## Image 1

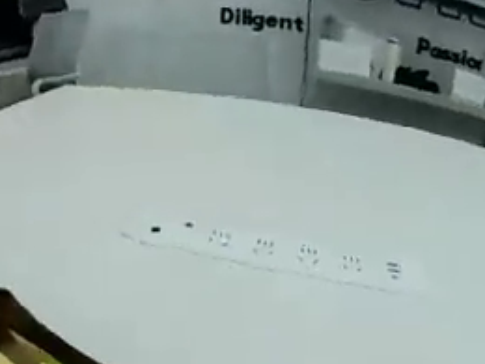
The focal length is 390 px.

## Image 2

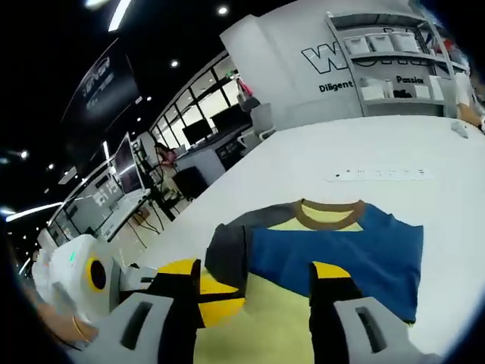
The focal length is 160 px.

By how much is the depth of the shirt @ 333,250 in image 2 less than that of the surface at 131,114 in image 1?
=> 51 centimetres.
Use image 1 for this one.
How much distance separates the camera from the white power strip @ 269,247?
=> 36 centimetres.
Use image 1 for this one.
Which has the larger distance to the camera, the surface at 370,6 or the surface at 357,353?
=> The surface at 370,6.
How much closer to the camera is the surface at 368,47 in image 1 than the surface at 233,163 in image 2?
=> 40 centimetres.
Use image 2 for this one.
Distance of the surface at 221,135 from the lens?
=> 249 centimetres.
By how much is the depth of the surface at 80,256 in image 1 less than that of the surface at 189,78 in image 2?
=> 283 centimetres.
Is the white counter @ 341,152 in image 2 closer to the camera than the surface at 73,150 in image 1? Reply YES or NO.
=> YES.
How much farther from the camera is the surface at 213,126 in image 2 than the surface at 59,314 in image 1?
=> 355 centimetres.
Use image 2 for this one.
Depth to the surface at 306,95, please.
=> 203 centimetres.
